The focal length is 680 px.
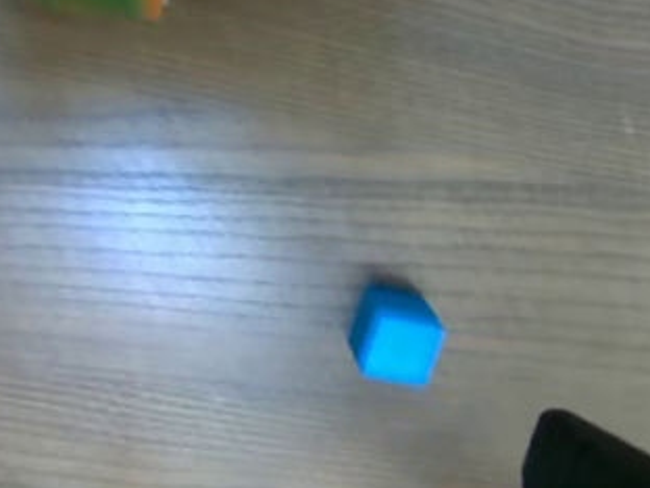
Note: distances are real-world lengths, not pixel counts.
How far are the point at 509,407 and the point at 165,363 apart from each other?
150 mm

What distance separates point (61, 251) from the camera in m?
0.250

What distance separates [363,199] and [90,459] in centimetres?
16.2

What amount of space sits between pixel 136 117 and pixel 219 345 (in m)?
0.099

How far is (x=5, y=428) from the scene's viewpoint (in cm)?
27.3

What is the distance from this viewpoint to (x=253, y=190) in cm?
25.7

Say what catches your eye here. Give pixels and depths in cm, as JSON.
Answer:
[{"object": "small blue cube", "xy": [398, 334], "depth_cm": 26.1}]

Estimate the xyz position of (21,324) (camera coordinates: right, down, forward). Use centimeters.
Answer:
(-12.1, 3.3, 25.8)

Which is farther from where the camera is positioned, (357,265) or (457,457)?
(457,457)

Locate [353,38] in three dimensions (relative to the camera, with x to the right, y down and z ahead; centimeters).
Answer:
(0.9, -7.2, 24.5)

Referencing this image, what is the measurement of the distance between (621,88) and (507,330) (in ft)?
0.334

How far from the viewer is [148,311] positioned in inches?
10.48

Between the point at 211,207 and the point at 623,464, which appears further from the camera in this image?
the point at 211,207

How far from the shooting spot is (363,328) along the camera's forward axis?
0.889 ft

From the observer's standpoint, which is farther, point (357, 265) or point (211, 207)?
point (357, 265)

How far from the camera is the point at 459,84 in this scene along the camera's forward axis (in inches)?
10.19

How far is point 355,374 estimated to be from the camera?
295 millimetres

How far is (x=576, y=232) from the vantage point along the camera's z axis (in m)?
0.290
